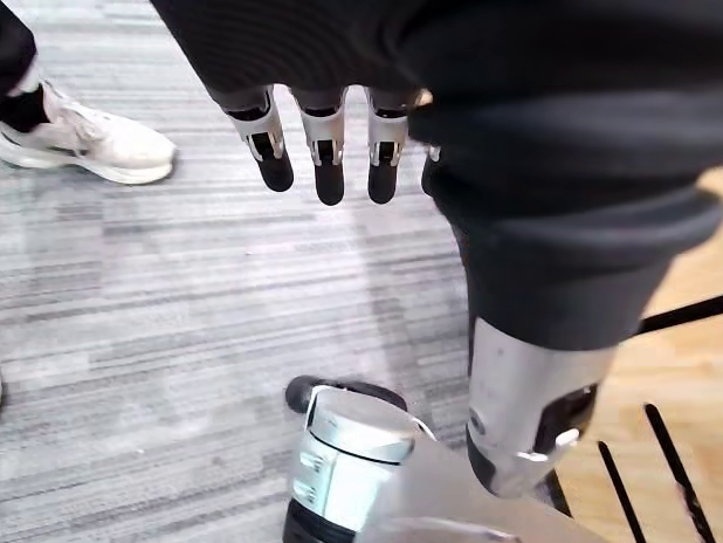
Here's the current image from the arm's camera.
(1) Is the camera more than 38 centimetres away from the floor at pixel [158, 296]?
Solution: Yep.
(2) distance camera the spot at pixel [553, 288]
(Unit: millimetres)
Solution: Close to 60 millimetres.
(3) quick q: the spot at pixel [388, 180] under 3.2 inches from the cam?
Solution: Nope.
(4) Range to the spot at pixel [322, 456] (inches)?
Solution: I'd estimate 9.1 inches.
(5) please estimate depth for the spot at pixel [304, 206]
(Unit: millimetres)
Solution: Around 747 millimetres.
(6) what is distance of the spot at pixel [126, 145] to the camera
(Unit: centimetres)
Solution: I'd say 64.9 centimetres.
